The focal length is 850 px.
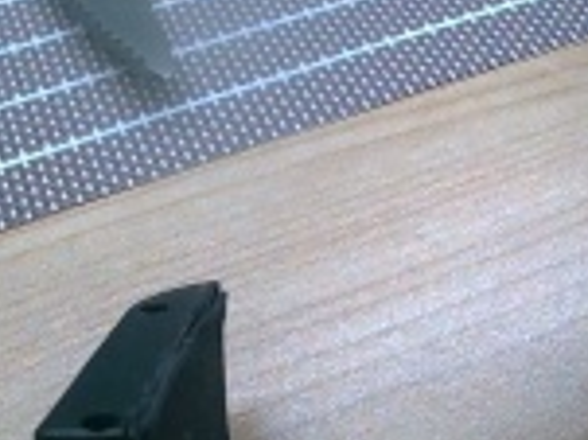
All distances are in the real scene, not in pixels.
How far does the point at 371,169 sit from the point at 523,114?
1.08 inches

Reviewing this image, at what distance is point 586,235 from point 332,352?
42mm

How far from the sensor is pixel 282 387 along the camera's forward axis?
0.11 m

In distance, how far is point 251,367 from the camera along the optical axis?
0.375 ft

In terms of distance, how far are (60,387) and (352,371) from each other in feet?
0.13

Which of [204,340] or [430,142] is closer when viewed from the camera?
[204,340]

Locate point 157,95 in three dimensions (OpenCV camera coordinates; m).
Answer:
(-0.022, -0.020, 0.144)

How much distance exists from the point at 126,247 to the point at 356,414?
4.3cm

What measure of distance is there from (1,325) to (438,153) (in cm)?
7.0

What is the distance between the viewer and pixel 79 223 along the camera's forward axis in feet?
0.42

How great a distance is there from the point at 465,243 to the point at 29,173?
6.8 centimetres

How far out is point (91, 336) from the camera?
0.12 metres

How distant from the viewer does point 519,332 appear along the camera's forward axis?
0.376 feet

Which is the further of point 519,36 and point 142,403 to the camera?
point 519,36

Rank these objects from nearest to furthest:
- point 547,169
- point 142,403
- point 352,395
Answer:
point 142,403 → point 352,395 → point 547,169

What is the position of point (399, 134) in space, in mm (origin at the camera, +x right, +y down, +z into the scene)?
(17, -13, 136)

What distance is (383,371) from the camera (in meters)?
0.11

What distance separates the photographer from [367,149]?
0.443 ft

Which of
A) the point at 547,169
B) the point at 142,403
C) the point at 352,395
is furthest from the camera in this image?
the point at 547,169

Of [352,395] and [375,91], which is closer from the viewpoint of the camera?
[352,395]

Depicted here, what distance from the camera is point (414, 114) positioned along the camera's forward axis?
13.9 centimetres

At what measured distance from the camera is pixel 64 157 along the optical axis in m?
0.14

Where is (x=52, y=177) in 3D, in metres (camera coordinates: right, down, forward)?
(-0.037, -0.006, 0.135)
